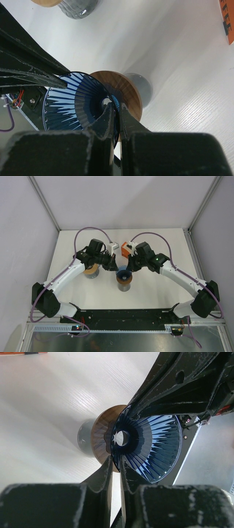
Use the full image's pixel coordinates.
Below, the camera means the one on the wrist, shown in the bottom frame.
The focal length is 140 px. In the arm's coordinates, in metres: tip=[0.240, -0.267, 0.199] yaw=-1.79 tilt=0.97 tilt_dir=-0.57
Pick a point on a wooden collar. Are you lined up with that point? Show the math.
Wooden collar: pixel (100, 436)
Spot straight below the gripper: (100, 454)
Gap right in the picture ≈ 0.000 m
Gap up in the picture ≈ 0.024 m
Picture right, in the arm's axes = (cos(yaw), sin(yaw)) = (cos(-1.79), sin(-1.79)) = (-0.217, -0.976)
Picture up, in the arm's axes = (-sin(yaw), cos(yaw)) = (0.976, -0.217)
Move = gap right × picture right + gap up × picture up = 0.000 × (-0.217, -0.976) + 0.024 × (0.976, -0.217) = (0.023, -0.005) m
Target = tip + move = (0.240, -0.267) + (0.023, -0.005) = (0.263, -0.272) m
Distance to move = √(0.023² + (-0.005)²) = 0.024 m
Lined up (within 0.02 m)? 0.024 ≥ 0.02, so no
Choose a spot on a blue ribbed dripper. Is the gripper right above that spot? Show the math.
Blue ribbed dripper: pixel (153, 443)
Spot straight below the gripper: (100, 454)
Gap right in the picture ≈ 0.069 m
Gap up in the picture ≈ 0.013 m
Picture right, in the arm's axes = (cos(yaw), sin(yaw)) = (cos(-1.79), sin(-1.79)) = (-0.217, -0.976)
Picture up, in the arm's axes = (-sin(yaw), cos(yaw)) = (0.976, -0.217)
Move = gap right × picture right + gap up × picture up = 0.069 × (-0.217, -0.976) + 0.013 × (0.976, -0.217) = (-0.002, -0.070) m
Target = tip + move = (0.240, -0.267) + (-0.002, -0.070) = (0.238, -0.337) m
Distance to move = √((-0.002)² + (-0.070)²) = 0.070 m
Lined up (within 0.02 m)? 0.070 ≥ 0.02, so no
